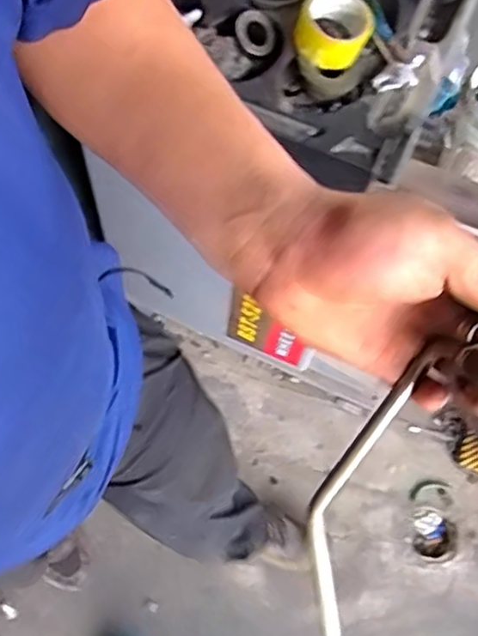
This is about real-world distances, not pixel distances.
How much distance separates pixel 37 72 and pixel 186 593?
115.1 centimetres

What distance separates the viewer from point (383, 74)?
845mm

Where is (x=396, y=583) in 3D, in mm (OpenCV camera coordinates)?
(312, 528, 1306)

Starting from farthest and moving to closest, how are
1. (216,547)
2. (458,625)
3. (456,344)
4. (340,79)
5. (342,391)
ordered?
1. (342,391)
2. (458,625)
3. (216,547)
4. (340,79)
5. (456,344)

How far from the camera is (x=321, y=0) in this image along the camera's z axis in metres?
0.83

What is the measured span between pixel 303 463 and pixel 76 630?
1.865 ft

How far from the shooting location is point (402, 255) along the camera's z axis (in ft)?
0.93

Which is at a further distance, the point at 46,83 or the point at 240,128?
the point at 46,83

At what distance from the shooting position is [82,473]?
0.48 metres

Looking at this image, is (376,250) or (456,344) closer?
(376,250)

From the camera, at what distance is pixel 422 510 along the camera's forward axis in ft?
4.52

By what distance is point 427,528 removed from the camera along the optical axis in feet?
4.48

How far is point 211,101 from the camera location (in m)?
0.34

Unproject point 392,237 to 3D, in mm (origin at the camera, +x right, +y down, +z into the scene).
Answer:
(65, -34, 282)

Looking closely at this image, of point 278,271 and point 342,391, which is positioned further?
point 342,391

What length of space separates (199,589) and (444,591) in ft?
1.57

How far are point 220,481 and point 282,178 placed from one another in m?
0.64

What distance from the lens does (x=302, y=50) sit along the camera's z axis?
32.60 inches

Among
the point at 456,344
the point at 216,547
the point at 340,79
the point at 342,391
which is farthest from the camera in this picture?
the point at 342,391

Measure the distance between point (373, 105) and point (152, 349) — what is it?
424 mm

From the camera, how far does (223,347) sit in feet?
4.85

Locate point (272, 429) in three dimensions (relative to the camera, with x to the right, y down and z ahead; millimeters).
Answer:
(71, 246, 1433)

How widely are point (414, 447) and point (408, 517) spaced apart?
0.15m
